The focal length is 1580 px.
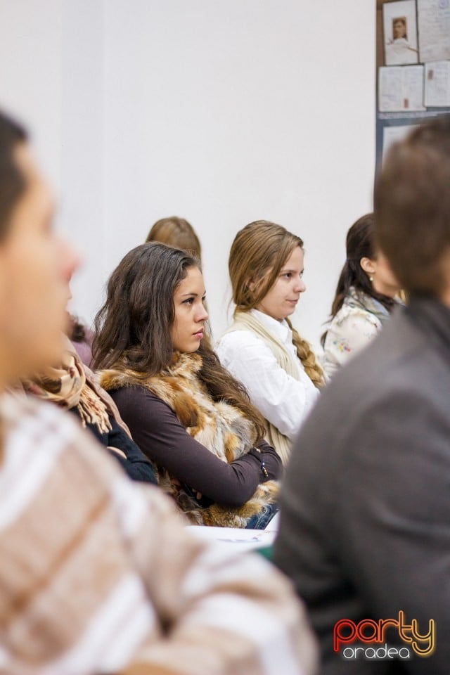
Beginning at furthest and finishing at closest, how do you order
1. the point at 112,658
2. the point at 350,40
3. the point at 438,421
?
the point at 350,40
the point at 438,421
the point at 112,658

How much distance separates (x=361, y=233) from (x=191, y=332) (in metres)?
1.83

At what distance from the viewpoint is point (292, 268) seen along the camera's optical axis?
6.28 meters

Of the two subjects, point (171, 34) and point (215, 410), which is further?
point (171, 34)

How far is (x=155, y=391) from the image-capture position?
449 centimetres

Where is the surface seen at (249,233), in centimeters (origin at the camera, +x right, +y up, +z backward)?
(10, 42, -636)

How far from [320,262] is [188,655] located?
275 inches

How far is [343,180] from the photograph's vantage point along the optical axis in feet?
27.1

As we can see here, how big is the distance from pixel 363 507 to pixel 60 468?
456 mm

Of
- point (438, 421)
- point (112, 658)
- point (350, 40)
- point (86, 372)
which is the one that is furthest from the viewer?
point (350, 40)

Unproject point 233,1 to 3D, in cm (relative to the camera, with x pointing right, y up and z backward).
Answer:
(4, 180, -846)

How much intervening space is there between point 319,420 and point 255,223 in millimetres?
4552

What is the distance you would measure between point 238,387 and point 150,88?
3.98 metres

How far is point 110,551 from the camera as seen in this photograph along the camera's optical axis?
1.48 metres

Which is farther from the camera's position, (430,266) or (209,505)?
(209,505)

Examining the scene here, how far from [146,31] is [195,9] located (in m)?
0.30

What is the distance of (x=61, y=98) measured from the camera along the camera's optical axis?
757 cm

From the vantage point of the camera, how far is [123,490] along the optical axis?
1.57m

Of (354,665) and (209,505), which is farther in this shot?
(209,505)

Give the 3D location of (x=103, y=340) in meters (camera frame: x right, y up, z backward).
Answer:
(-0.36, -0.01, -4.73)

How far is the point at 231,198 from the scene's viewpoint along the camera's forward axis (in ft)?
28.2

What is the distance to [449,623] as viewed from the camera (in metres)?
1.85

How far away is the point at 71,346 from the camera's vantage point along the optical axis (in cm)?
432
